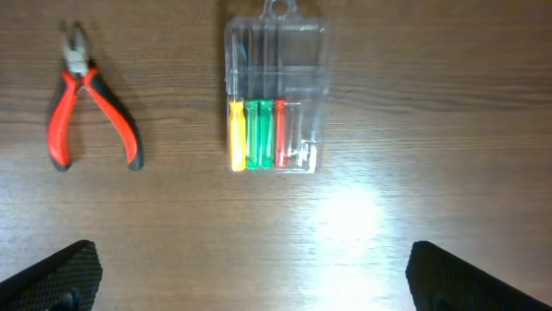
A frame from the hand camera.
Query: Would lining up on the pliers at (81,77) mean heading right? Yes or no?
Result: No.
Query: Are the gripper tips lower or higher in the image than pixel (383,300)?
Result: Higher.
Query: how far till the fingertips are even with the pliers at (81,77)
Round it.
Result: 15 centimeters.
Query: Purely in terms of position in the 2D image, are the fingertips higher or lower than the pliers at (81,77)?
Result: Lower.
